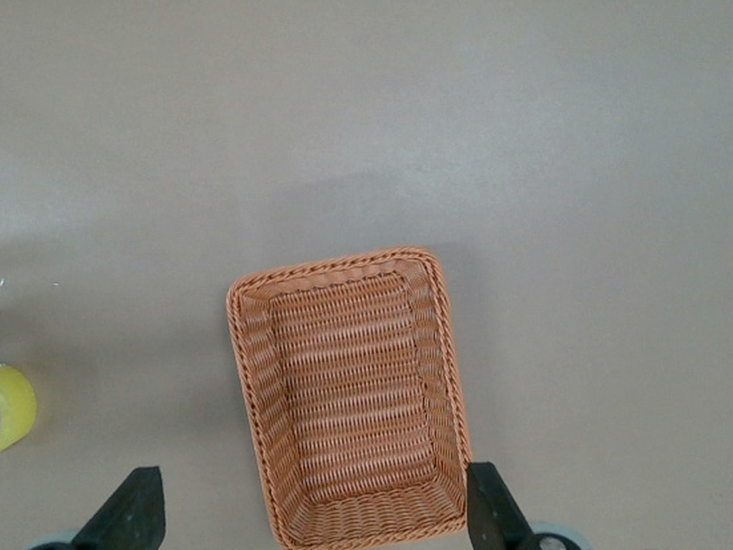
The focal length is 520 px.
Please report the distance between the lens and the point at (264,0).
59.4 cm
Give the 3D distance separating the point at (264,0) and the point at (75,79).
24.4 cm
Is the separation between the point at (716,245) and the camera under 100 cm? Write 1 for yes and 0 for no.
1
The point at (31,346) from the point at (615,309), distance?
72.9 cm
what depth is the point at (75,79) at
60.4 cm
Depth of the point at (244,249) from the viewer?
62.2 cm
What's the distance from my viewpoint to the point at (454,96)?
60.4 cm
